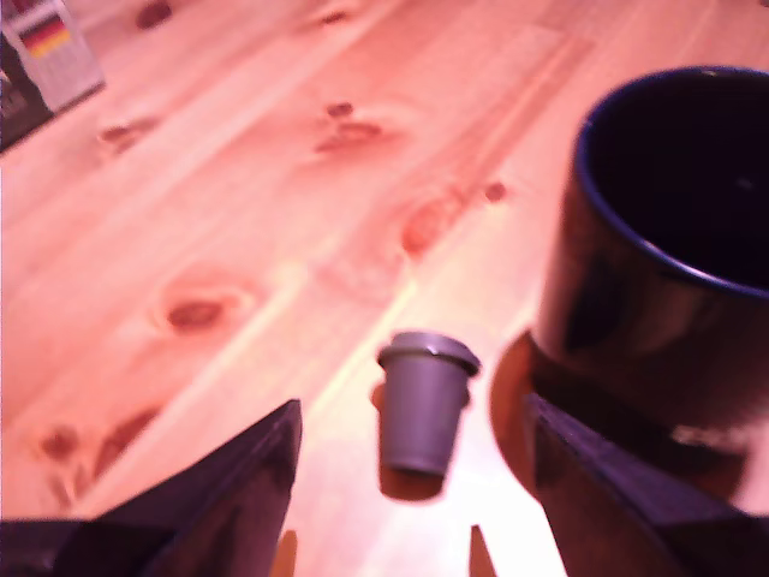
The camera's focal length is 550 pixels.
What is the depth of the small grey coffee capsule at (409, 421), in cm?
17.0
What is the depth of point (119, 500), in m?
0.185
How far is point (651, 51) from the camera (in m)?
0.328
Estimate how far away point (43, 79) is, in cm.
31.2
